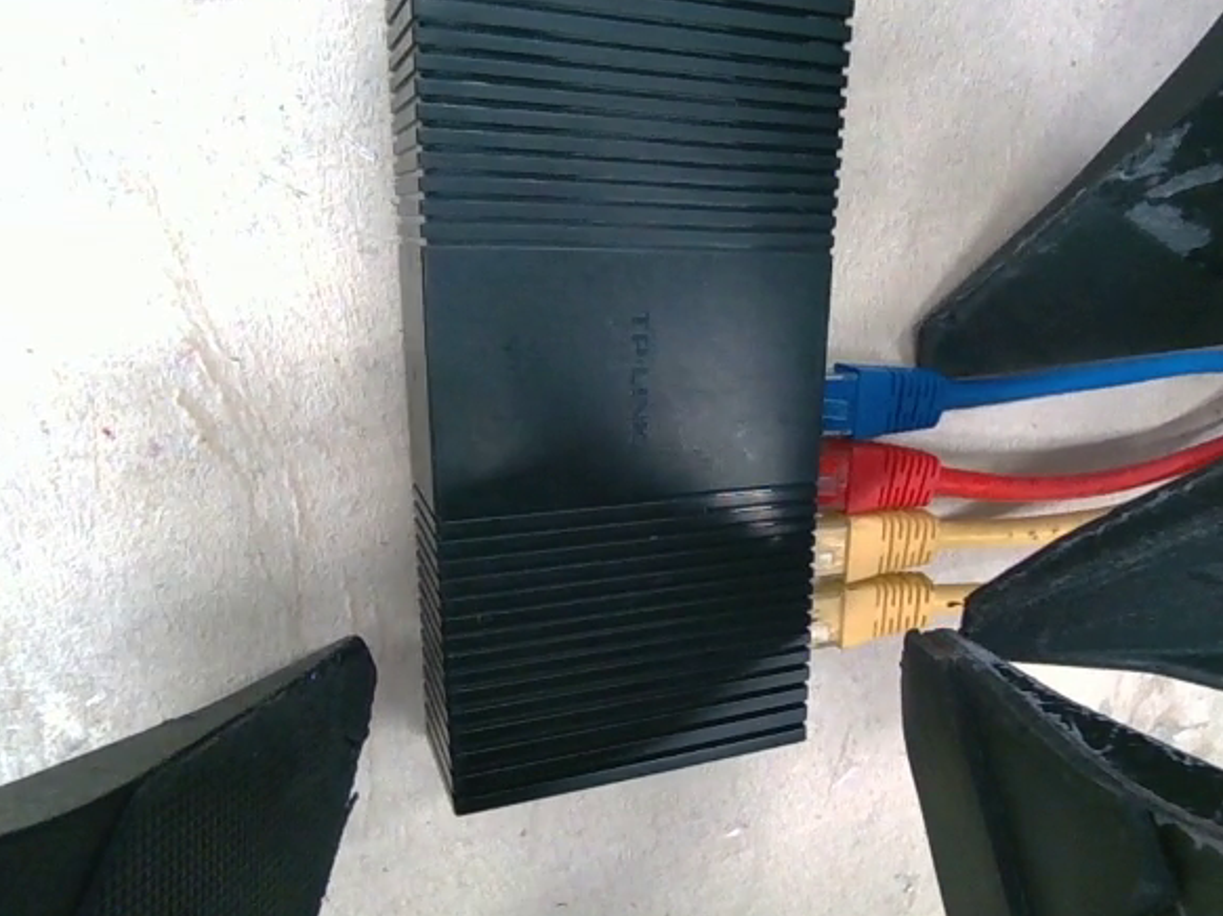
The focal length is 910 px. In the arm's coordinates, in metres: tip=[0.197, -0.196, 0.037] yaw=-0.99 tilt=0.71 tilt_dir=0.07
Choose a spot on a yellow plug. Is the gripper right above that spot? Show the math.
Yellow plug: at (879, 606)
Where the gripper would land: (649, 643)
Gap right in the image ≈ 0.052 m
Gap up in the image ≈ -0.004 m
Image right, in the arm's axes = (cos(yaw), sin(yaw)) = (cos(-0.99), sin(-0.99)) = (0.549, -0.836)
Image up, in the arm's axes = (-sin(yaw), cos(yaw)) = (0.836, 0.549)
Move = gap right × image right + gap up × image up = 0.052 × (0.549, -0.836) + (-0.004) × (0.836, 0.549) = (0.025, -0.046) m
Goal = tip + move = (0.197, -0.196) + (0.025, -0.046) = (0.222, -0.242) m
Length of the move = √(0.025² + (-0.046)²) = 0.052 m
Lined up (within 0.02 m)? 0.052 ≥ 0.02, so no
